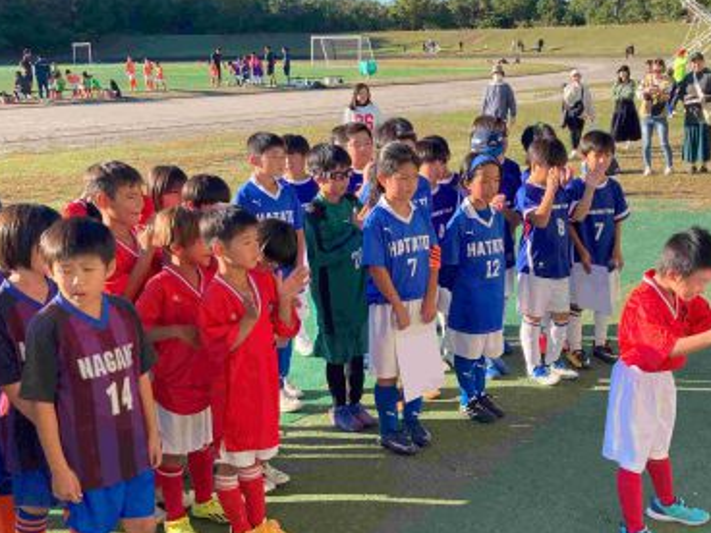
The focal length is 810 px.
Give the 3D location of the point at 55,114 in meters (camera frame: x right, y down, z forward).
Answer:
(-10.31, -5.22, 29.44)

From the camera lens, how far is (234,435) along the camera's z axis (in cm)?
379

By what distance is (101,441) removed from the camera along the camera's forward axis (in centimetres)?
327

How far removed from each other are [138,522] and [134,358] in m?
0.68

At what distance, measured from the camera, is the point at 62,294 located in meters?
3.24

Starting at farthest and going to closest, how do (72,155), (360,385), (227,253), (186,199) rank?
(72,155), (360,385), (186,199), (227,253)

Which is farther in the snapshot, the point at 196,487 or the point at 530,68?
the point at 530,68

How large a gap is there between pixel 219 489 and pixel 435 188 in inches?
122

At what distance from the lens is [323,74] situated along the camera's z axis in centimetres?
4915

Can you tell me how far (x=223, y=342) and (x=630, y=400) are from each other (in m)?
1.90

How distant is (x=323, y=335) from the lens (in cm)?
520

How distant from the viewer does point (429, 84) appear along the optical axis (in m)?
39.5

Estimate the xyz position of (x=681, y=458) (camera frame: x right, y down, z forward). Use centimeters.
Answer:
(188, 111, 452)

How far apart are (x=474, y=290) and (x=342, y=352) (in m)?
0.92

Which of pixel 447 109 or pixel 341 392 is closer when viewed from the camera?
pixel 341 392

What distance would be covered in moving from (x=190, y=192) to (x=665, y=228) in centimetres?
697

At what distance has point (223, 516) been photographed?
4306mm

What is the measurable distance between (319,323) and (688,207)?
24.6 ft

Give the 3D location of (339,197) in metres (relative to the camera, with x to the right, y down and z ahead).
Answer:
(-0.10, -0.43, 5.21)

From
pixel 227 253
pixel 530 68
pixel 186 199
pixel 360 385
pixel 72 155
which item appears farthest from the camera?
pixel 530 68

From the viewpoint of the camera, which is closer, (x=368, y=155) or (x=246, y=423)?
(x=246, y=423)

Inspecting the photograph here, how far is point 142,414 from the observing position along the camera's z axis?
3400 mm

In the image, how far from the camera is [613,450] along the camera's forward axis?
12.1ft
